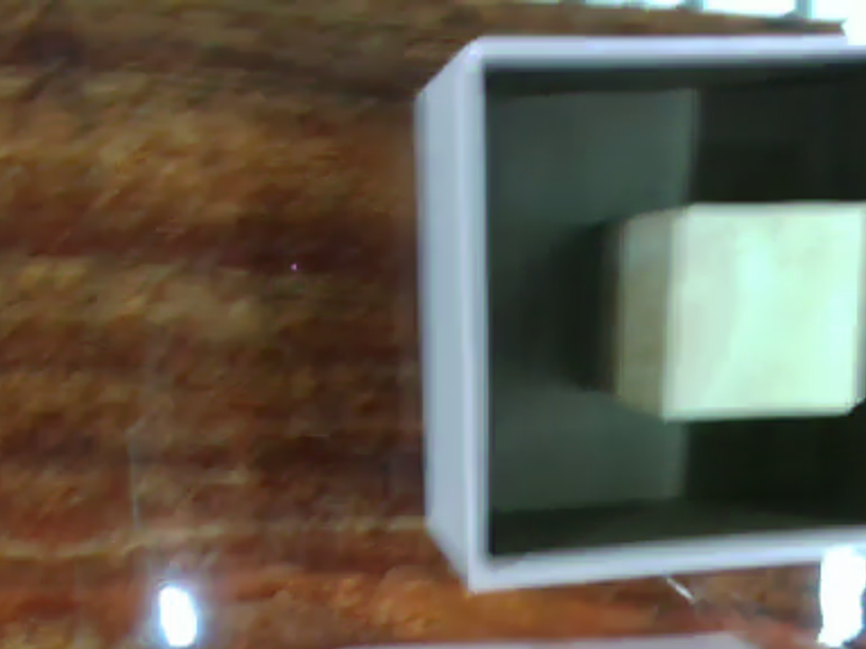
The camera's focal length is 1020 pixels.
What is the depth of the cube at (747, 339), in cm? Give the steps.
Actual size: about 6.2 cm
Endpoints: (747, 204), (747, 417)
Apparent size = 417 - 204 = 213 px
Depth = focal length * actual size / apparent size = 1020 * 6.2 / 213 = 29.7 cm
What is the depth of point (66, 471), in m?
0.34
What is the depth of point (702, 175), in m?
0.35
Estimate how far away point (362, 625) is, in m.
0.36
